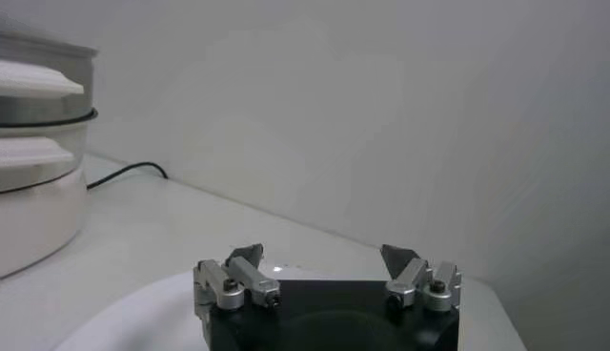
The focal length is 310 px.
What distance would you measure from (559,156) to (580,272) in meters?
0.174

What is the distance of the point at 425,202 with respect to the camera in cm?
49.0

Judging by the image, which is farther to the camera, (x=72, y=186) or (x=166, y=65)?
(x=166, y=65)

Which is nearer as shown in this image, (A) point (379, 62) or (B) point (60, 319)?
(B) point (60, 319)

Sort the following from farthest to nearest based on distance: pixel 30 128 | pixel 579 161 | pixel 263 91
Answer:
pixel 263 91 > pixel 579 161 > pixel 30 128

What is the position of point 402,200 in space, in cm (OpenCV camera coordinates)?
(15.0, 3.8, 49.9)

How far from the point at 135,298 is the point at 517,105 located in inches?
20.06

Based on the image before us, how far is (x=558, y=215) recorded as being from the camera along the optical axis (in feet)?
1.448

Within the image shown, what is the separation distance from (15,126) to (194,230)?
0.822 feet

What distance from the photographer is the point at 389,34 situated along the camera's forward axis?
460 mm

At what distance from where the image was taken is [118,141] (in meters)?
0.659

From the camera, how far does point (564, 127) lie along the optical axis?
0.417 metres

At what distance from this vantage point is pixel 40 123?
267 millimetres

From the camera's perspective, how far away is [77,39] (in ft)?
2.116

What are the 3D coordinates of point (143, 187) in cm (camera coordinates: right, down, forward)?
(-30.1, 1.9, 56.5)

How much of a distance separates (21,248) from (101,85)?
475 millimetres

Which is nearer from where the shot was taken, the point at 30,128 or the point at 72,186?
the point at 30,128

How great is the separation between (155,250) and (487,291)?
1.555ft

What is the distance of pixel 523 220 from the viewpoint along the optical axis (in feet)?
1.492

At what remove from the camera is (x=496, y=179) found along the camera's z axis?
0.454 meters

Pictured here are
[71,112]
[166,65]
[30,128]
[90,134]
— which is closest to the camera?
[30,128]

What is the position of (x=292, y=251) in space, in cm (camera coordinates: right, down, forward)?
(-2.4, 10.9, 46.0)

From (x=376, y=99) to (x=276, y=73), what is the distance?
0.173 m
